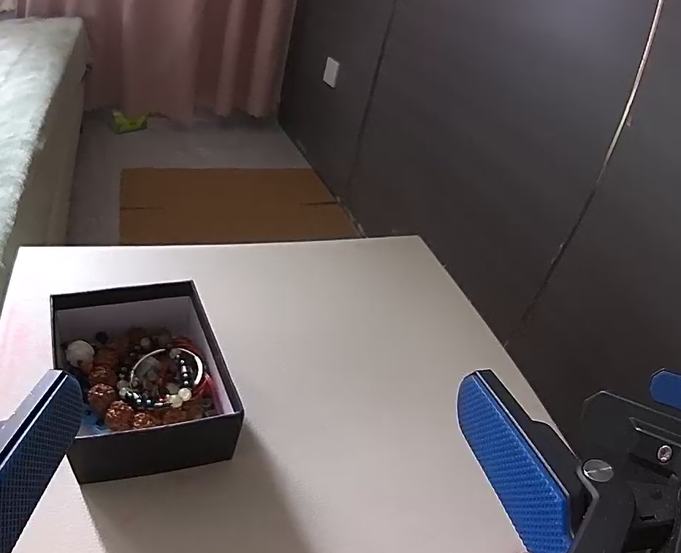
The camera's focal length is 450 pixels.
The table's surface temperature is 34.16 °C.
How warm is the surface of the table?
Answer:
34.16 °C
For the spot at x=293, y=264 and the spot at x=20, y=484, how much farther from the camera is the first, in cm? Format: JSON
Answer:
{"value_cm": 37.6}
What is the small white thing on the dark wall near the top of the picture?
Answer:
A wall outlet or switch plate
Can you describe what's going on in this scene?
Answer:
An open black box full of beaded jewellery sits on a white table, with blue-padded gripper fingers on either side. Behind the table are a flat brown sheet on the floor, a pink curtain and a dark panelled wall. Part of what looks like a bed with a pale, fluffy cover shows on the left.
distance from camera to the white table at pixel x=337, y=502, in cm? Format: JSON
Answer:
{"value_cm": 26.6}
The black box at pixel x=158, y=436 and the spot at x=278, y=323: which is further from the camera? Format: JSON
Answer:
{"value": "spot at x=278, y=323"}
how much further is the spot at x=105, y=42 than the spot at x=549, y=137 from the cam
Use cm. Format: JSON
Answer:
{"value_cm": 58.2}
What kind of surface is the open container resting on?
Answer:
A white tabletop
